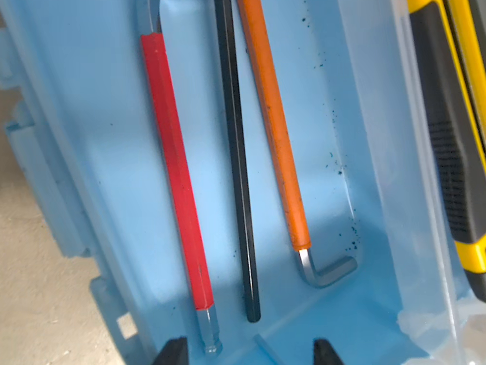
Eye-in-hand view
If you listed the objects in the order a Hebrew reader scans a line, which comes last, the orange-sleeved hex key at pixel (271, 94) or the red-sleeved hex key at pixel (177, 174)? The red-sleeved hex key.
When the red-sleeved hex key at pixel (177, 174) is spotted after the orange-sleeved hex key at pixel (271, 94) during a straight side-to-side glance across the photo, toward which side, right or left, is the glance moving? Left.
